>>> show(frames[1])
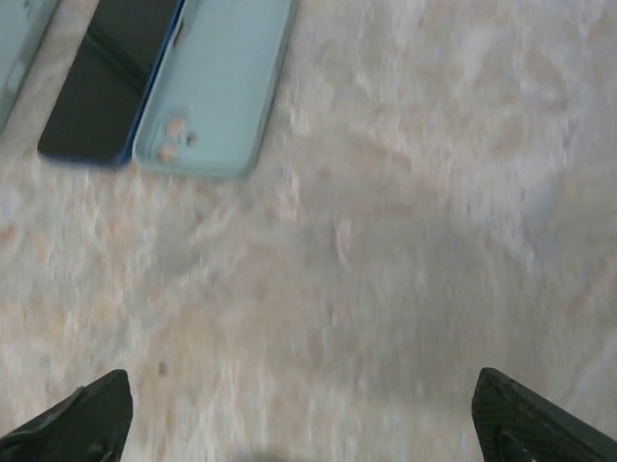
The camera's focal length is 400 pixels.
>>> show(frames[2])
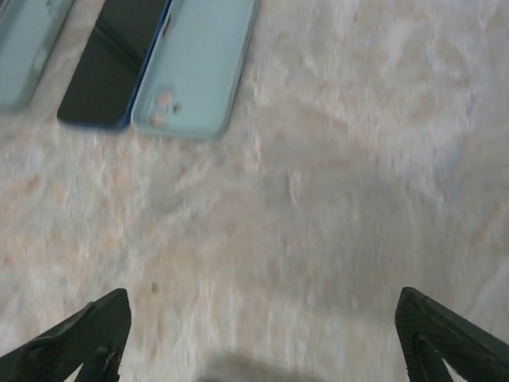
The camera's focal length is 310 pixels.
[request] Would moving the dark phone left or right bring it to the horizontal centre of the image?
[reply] Right.
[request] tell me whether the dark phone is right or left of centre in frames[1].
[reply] Left.
